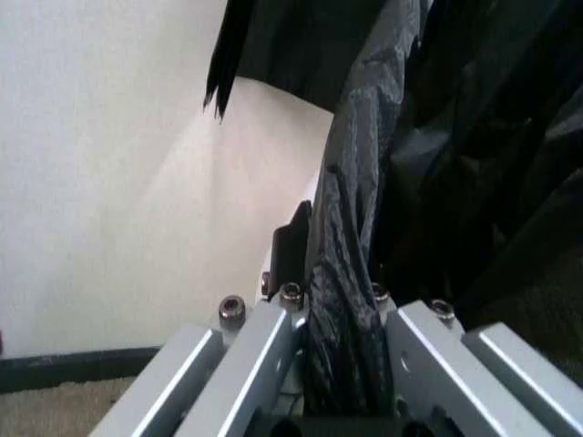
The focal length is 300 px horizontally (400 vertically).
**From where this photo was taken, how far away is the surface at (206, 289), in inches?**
It's 18.2 inches away.

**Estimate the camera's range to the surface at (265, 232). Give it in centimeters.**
It's 44.2 centimeters away.

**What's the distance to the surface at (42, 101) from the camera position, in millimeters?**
I'd estimate 287 millimeters.

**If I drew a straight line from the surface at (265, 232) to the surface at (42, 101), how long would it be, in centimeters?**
Looks like 27.9 centimeters.

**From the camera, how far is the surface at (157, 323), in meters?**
Around 0.467 meters.

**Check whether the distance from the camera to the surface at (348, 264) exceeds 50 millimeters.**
yep

